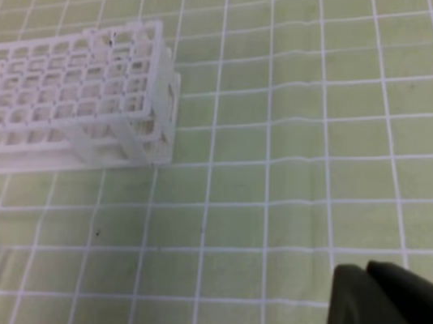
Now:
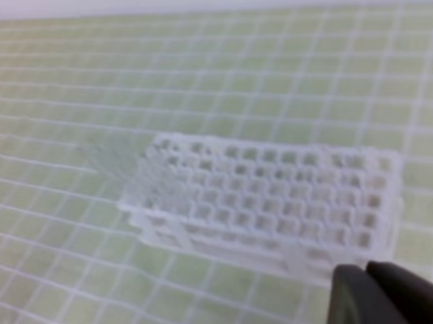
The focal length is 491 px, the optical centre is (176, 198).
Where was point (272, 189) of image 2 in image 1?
[47, 80]
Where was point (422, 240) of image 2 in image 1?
[200, 106]
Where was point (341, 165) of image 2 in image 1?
[111, 43]
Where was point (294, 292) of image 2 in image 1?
[93, 182]
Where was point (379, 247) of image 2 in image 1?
[151, 107]
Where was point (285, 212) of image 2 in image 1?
[61, 98]
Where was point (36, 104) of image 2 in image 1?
out of view
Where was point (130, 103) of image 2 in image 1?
out of view
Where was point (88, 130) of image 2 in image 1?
out of view
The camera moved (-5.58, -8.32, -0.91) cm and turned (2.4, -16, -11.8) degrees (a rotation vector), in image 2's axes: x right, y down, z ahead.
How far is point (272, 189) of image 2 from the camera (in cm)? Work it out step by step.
Same point in image 1: (47, 80)
Lens distortion: small
Corrected for the turn = (47, 80) rotated by (-2.4, 16, 11.8) degrees = (210, 95)
Shift in y = 95 - 189 = -94 px
Pixels from centre = 95 - 198 = -103 px
Depth = (focal length × move down - pixels from centre × move ahead) / shift = (491 × (-8.32) - (-103) × (-0.91)) / (-94) = (-4085.12 - 93.73) / (-94) = -4178.85 / (-94) = 44.5 cm
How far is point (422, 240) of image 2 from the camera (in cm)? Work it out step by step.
Same point in image 1: (200, 106)
Lens distortion: small
Corrected for the turn = (200, 106) rotated by (-2.4, 16, 11.8) degrees = (359, 144)
Shift in y = 144 - 240 = -96 px
Pixels from centre = 144 - 198 = -54 px
Depth = (focal length × move down - pixels from centre × move ahead) / shift = (491 × (-8.32) - (-54) × (-0.91)) / (-96) = (-4085.12 - 49.14) / (-96) = -4134.26 / (-96) = 43.1 cm
